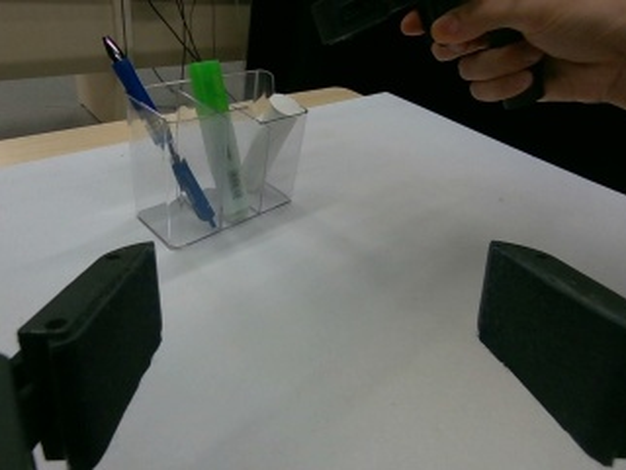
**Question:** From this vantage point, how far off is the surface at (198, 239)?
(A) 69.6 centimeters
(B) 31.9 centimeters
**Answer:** B

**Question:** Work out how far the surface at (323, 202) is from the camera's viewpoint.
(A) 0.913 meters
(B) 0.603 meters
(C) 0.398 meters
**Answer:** C

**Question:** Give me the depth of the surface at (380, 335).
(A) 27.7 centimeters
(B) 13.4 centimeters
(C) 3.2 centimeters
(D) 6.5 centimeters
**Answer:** A

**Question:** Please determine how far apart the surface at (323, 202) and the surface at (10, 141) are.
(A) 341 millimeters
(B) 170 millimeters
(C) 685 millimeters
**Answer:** A

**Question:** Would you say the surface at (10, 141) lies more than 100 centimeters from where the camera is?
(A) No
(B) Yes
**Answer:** A

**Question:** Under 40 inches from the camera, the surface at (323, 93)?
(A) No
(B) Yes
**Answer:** B

